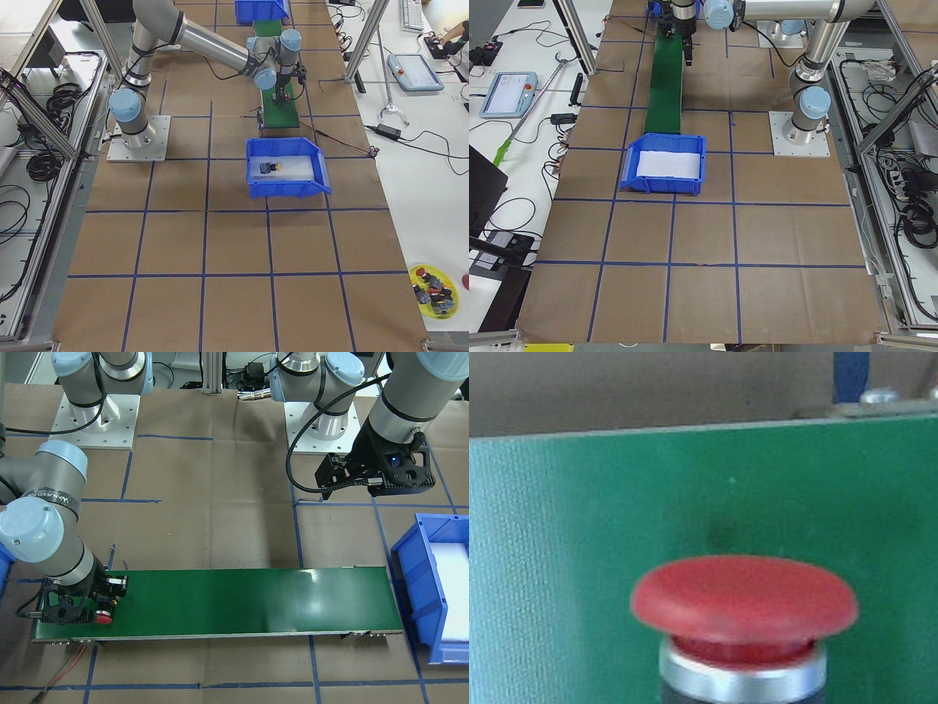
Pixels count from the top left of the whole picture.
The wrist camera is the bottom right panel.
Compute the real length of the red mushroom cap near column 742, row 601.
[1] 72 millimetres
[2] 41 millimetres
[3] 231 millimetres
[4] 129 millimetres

[2]

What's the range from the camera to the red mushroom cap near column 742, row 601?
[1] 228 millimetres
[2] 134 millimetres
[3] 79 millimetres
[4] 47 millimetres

[2]

